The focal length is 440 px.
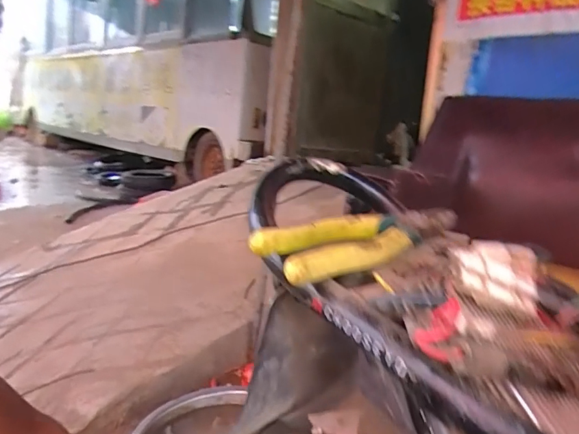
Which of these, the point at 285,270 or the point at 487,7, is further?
the point at 487,7

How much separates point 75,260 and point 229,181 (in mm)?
960

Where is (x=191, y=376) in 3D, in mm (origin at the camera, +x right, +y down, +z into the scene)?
(-243, 397, 1100)

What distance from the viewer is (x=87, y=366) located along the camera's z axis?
43.46 inches

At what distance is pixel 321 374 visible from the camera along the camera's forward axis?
0.396 metres

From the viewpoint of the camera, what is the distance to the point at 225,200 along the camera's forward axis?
210.6 cm

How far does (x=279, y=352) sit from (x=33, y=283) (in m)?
1.555

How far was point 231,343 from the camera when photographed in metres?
1.211

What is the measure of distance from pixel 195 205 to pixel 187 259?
1.735 feet

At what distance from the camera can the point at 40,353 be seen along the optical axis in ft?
3.929

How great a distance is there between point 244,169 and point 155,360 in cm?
167.7

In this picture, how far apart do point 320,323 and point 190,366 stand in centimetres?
83.9

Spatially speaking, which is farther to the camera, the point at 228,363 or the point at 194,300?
the point at 194,300

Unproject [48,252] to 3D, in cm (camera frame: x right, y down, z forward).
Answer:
(-98.4, 14.4, 181.2)

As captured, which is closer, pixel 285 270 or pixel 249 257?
pixel 285 270

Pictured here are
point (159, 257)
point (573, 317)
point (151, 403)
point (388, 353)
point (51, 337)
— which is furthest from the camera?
point (159, 257)

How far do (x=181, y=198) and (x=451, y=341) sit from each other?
210.8 cm

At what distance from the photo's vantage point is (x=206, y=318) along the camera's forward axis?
1278 mm

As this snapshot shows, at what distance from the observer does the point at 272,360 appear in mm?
339

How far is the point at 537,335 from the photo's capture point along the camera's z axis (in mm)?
196

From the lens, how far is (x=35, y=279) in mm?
1611

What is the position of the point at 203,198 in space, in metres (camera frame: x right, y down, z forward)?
(-0.425, -0.089, 2.178)

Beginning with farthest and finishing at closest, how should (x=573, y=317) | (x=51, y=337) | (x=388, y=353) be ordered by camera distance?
(x=51, y=337) > (x=388, y=353) > (x=573, y=317)
